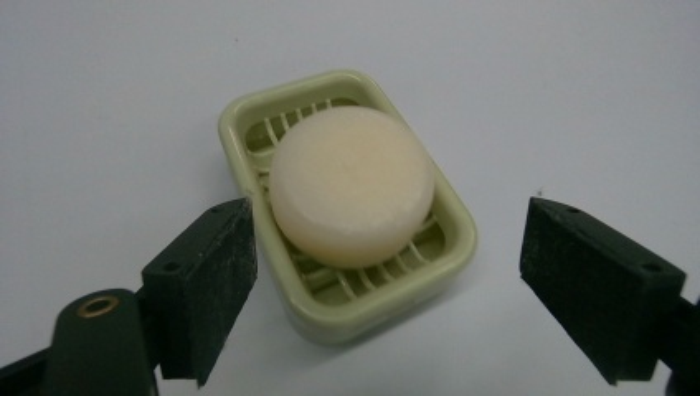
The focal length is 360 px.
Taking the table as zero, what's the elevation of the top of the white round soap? 43 millimeters
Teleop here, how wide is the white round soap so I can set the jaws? 68 millimeters
